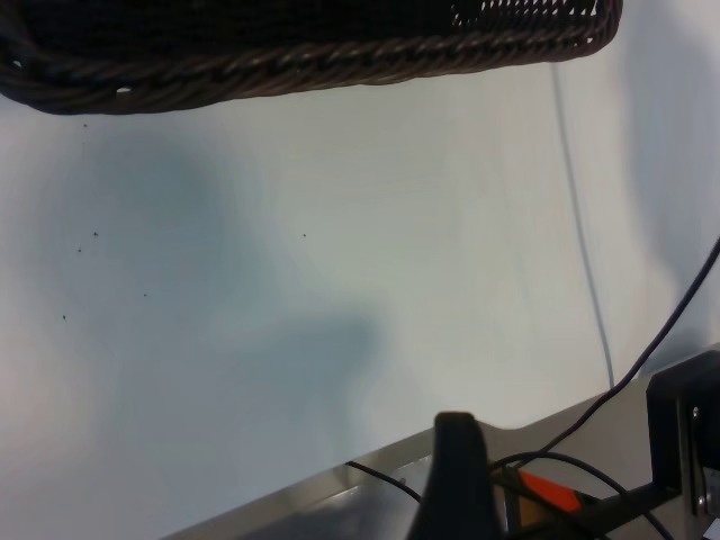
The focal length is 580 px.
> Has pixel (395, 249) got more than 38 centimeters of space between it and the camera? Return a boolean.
False
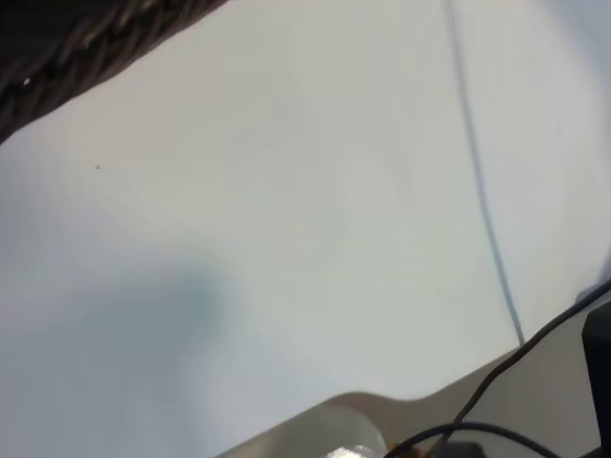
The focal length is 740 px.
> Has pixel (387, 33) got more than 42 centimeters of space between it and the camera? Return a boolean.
False
